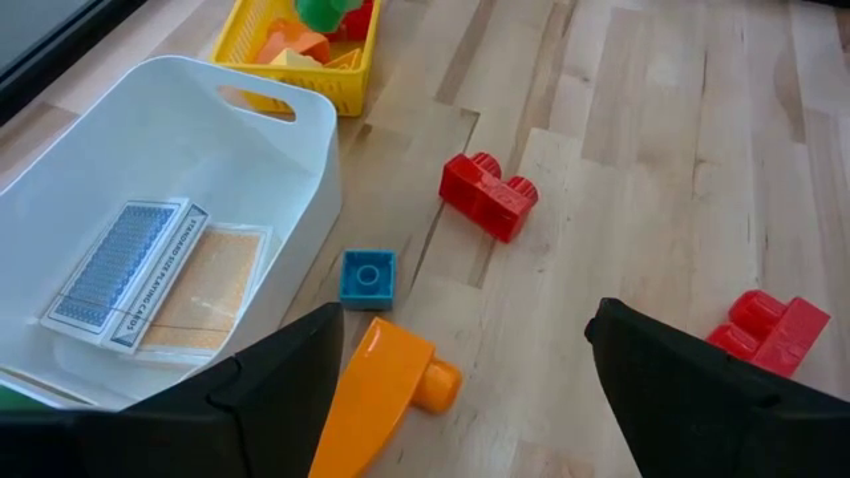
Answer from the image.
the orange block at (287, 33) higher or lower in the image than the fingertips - higher
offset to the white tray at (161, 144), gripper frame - left: 20 cm, up: 2 cm, forward: 20 cm
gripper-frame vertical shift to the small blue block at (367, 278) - down: 6 cm
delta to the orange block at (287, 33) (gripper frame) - left: 13 cm, up: 10 cm, forward: 30 cm
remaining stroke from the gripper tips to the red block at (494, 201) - 18 cm
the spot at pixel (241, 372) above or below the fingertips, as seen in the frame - below
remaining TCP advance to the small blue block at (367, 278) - 15 cm
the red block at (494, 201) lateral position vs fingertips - right: 3 cm
